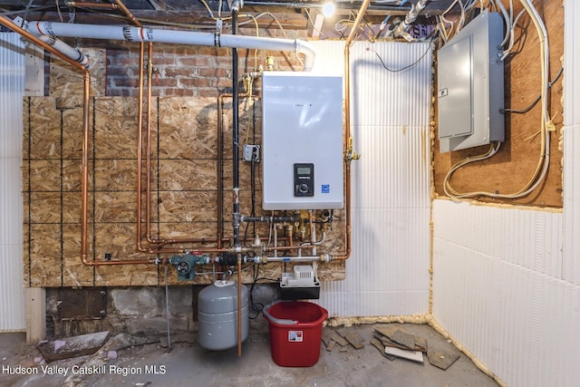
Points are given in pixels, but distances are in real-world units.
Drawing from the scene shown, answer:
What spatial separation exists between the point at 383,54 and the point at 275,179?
1.28 metres

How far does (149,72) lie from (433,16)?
6.62 feet

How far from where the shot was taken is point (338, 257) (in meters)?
1.65

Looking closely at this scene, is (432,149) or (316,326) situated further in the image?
(432,149)

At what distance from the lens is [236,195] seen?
153 cm

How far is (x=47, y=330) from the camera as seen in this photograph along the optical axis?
5.46 ft

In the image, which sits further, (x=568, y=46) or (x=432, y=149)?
(x=432, y=149)

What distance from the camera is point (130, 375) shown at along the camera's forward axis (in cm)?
136

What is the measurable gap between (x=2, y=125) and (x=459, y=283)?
317 cm

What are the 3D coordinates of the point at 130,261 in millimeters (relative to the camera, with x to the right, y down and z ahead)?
(-1005, 430, 1562)

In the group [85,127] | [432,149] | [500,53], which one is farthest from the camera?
[432,149]

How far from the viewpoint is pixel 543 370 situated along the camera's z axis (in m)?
1.09

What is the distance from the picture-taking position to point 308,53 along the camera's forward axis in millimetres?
1564

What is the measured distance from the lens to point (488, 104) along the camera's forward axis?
127 centimetres

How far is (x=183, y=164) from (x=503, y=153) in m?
1.88

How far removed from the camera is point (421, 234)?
1838 mm

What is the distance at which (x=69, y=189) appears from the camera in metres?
1.61

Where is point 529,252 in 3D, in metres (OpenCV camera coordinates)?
(1.12, 0.28, 1.16)

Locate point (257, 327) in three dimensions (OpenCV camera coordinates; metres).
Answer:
(-0.22, 0.93, 1.71)

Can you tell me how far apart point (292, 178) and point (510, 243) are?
116cm

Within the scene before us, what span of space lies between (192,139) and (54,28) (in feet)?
2.99

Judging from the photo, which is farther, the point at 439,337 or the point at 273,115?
the point at 439,337

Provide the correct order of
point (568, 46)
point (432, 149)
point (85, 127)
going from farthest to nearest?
1. point (432, 149)
2. point (85, 127)
3. point (568, 46)
